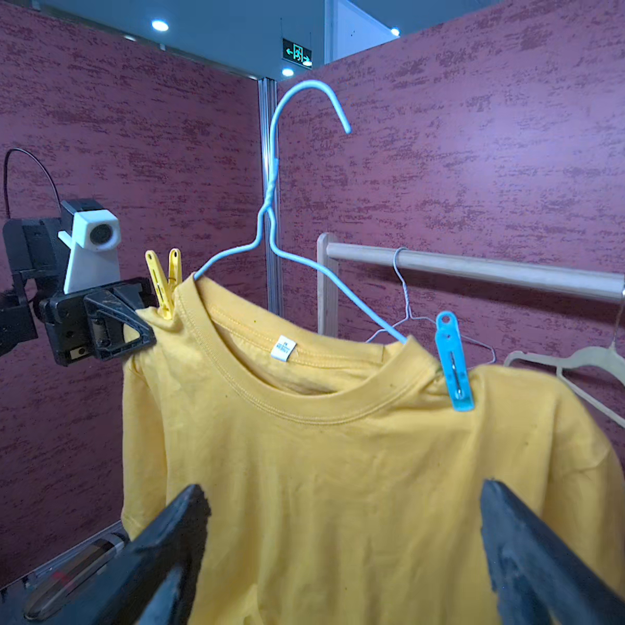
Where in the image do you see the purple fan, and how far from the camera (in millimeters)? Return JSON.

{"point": null, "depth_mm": null}

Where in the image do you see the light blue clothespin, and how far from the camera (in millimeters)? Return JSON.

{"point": [454, 362], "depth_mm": 209}

